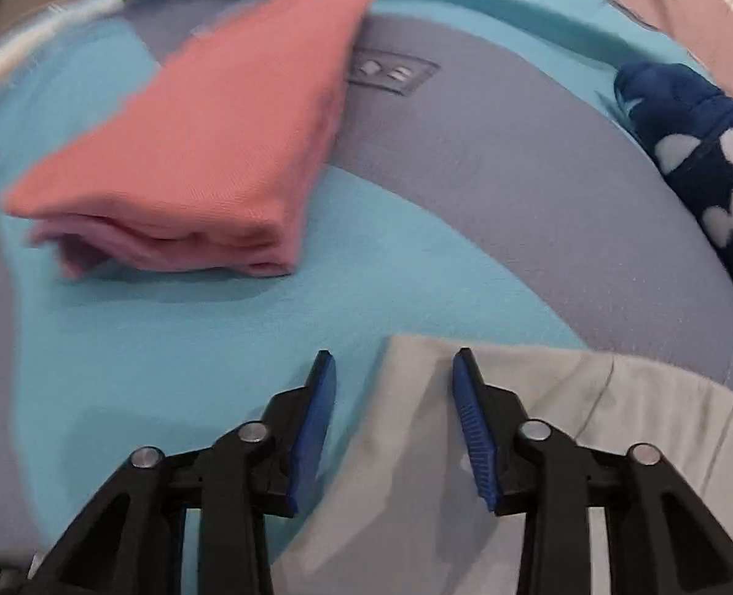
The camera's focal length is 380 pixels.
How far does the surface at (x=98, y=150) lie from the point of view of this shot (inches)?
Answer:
That's 5.0 inches.
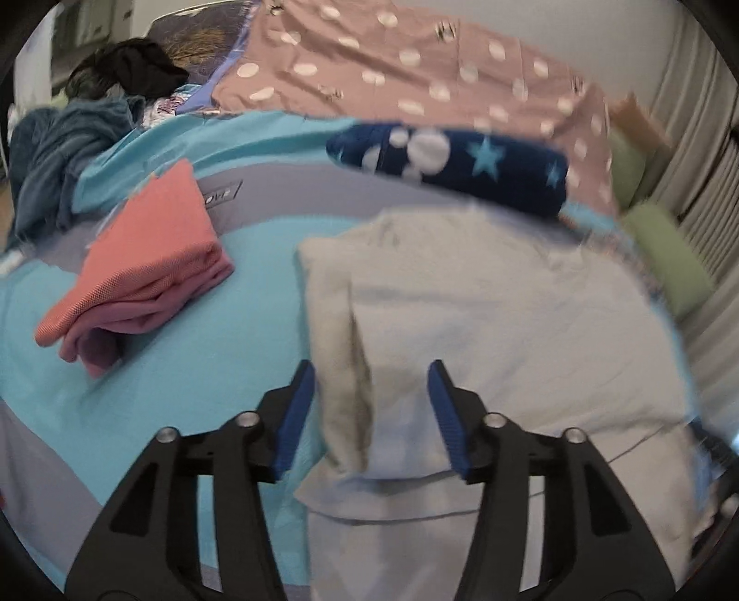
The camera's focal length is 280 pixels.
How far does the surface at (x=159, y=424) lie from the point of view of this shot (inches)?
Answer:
That's 5.0 inches.
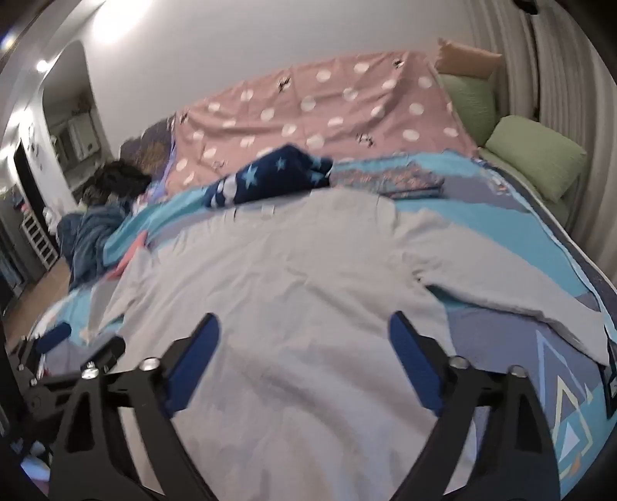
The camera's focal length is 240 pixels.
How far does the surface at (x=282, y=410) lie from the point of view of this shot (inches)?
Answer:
That's 6.4 inches.
